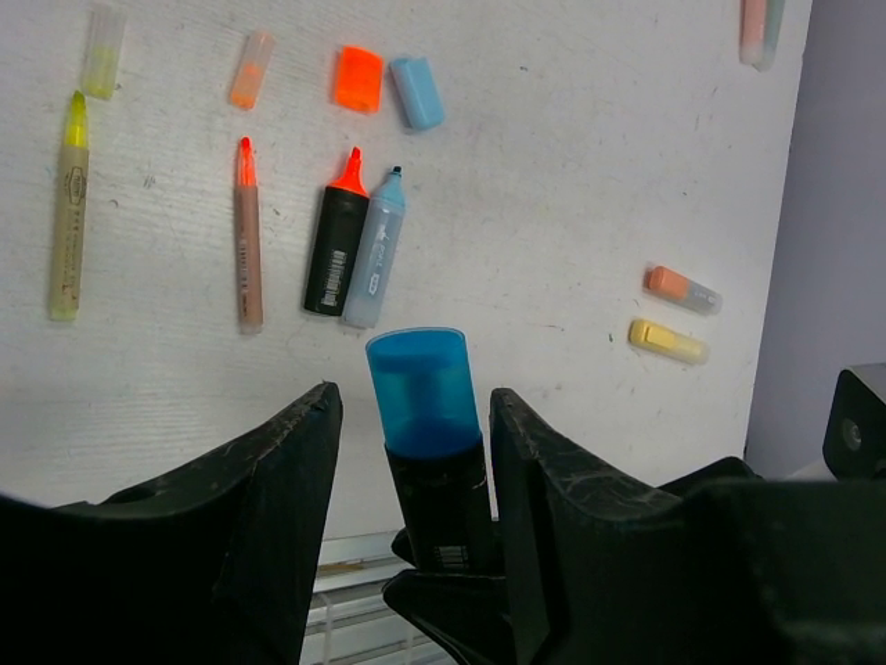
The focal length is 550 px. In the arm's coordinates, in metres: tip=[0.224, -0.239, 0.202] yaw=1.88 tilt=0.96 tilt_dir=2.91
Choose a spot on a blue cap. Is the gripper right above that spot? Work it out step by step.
Blue cap: pixel (413, 79)
Where the gripper would land: (413, 398)
Offset right in the picture ~ 0.109 m
Offset up in the picture ~ 0.154 m
Picture right, in the arm's axes = (cos(yaw), sin(yaw)) = (cos(1.88), sin(1.88)) = (-0.304, 0.953)
Picture up, in the arm's axes = (-sin(yaw), cos(yaw)) = (-0.953, -0.304)
Move = offset right * picture right + offset up * picture up = 0.109 * (-0.304, 0.953) + 0.154 * (-0.953, -0.304) = (-0.180, 0.057) m
Goal = tip + move = (0.224, -0.239) + (-0.180, 0.057) = (0.044, -0.182) m
Length of the move = sqrt((-0.180)**2 + 0.057**2) = 0.189 m
Lined up (within 0.02 m)? 0.189 >= 0.02, so no
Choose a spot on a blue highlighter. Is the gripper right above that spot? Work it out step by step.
Blue highlighter: pixel (420, 367)
Where the gripper would land: (413, 398)
Offset right in the picture ~ -0.005 m
Offset up in the picture ~ 0.010 m
Picture right, in the arm's axes = (cos(yaw), sin(yaw)) = (cos(1.88), sin(1.88)) = (-0.304, 0.953)
Picture up, in the arm's axes = (-sin(yaw), cos(yaw)) = (-0.953, -0.304)
Move = offset right * picture right + offset up * picture up = -0.005 * (-0.304, 0.953) + 0.010 * (-0.953, -0.304) = (-0.008, -0.008) m
Goal = tip + move = (0.224, -0.239) + (-0.008, -0.008) = (0.216, -0.247) m
Length of the move = sqrt((-0.008)**2 + (-0.008)**2) = 0.011 m
Lined up (within 0.02 m)? 0.011 < 0.02, so yes
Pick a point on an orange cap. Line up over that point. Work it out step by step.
Orange cap: pixel (666, 283)
Where the gripper would land: (413, 398)
Offset right in the picture ~ 0.381 m
Offset up in the picture ~ 0.030 m
Picture right, in the arm's axes = (cos(yaw), sin(yaw)) = (cos(1.88), sin(1.88)) = (-0.304, 0.953)
Picture up, in the arm's axes = (-sin(yaw), cos(yaw)) = (-0.953, -0.304)
Move = offset right * picture right + offset up * picture up = 0.381 * (-0.304, 0.953) + 0.030 * (-0.953, -0.304) = (-0.144, 0.354) m
Goal = tip + move = (0.224, -0.239) + (-0.144, 0.354) = (0.080, 0.115) m
Length of the move = sqrt((-0.144)**2 + 0.354**2) = 0.382 m
Lined up to begin with (within 0.02 m)? 0.382 >= 0.02, so no
